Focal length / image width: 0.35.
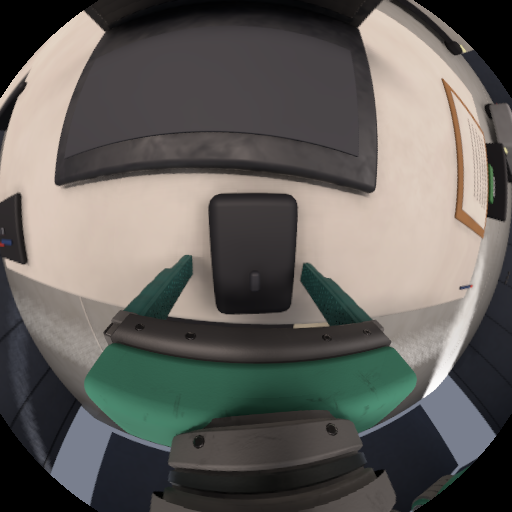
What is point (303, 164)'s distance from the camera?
0.175 m

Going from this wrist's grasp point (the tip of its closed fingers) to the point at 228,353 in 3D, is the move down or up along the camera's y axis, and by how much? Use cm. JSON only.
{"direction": "down", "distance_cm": 2.1}

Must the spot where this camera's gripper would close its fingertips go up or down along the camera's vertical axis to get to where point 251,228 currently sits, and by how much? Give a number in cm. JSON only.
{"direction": "up", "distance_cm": 4.3}

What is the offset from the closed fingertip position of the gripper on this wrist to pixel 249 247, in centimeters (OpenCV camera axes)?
(0.2, -2.4, -1.6)

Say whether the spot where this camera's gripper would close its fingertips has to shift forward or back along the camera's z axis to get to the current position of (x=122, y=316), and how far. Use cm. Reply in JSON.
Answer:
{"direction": "back", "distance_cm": 13.0}

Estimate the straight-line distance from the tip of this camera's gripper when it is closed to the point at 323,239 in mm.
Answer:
106

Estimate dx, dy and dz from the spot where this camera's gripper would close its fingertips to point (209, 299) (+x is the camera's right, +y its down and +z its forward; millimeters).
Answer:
(-55, 46, 33)

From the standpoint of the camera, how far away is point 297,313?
25.8 centimetres

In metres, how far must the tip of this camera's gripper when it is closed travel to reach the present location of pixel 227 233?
0.049

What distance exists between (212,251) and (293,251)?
0.090 metres

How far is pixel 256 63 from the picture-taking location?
12.8cm

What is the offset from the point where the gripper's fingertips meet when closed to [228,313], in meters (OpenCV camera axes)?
(-0.025, 0.057, 0.009)

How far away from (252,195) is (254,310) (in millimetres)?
135

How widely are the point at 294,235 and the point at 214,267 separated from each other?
0.314 feet

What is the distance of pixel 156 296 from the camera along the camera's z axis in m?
0.107

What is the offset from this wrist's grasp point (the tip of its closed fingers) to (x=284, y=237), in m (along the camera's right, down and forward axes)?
(0.040, -0.034, -0.017)

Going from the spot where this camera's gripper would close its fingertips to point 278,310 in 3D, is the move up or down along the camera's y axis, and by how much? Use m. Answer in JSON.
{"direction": "down", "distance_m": 0.054}

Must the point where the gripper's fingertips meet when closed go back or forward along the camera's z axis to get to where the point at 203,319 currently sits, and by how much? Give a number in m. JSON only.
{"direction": "forward", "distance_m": 0.044}

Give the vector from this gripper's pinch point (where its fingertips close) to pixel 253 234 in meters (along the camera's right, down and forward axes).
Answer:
(0.007, -0.037, -0.020)

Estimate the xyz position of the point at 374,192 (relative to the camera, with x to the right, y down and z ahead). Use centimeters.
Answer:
(17.0, -9.1, 21.0)
